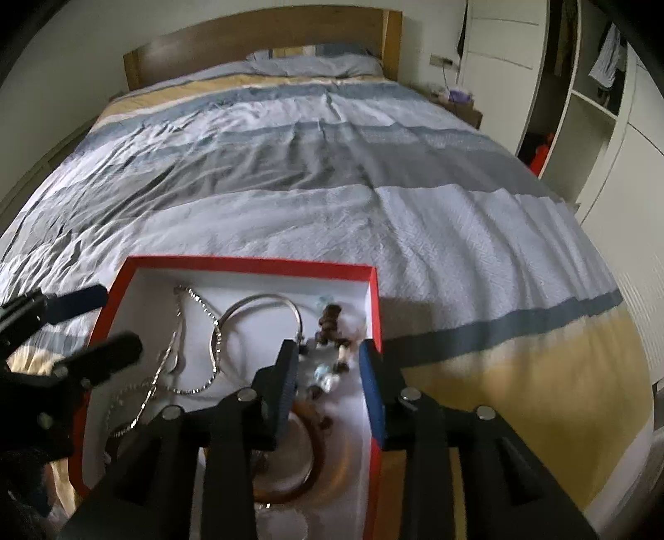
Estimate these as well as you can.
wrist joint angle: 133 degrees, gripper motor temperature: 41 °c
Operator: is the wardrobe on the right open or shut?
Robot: it's open, with some shelves and clothes showing inside.
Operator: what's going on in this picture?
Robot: a robot's black grippers are over a red-rimmed white box of jewelry, with a striped bed behind it and a wardrobe off to the right.
Operator: Which is closer to the camera if you compare the nightstand located at column 461, row 106 and the surface at column 480, row 325?
Robot: surface at column 480, row 325
Operator: From this vantage point, how far off is the surface at column 356, row 416, in millimeters? Just the number.
Robot: 141
Operator: Say the depth of the red box located at column 249, row 263. [millimeters] Just the number.
Robot: 170
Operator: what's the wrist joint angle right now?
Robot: 133 degrees
Operator: Estimate how far the nightstand located at column 461, row 106 lies from the red box located at column 249, row 263 in the physical scene. [millimeters] Just the number.
Robot: 1669
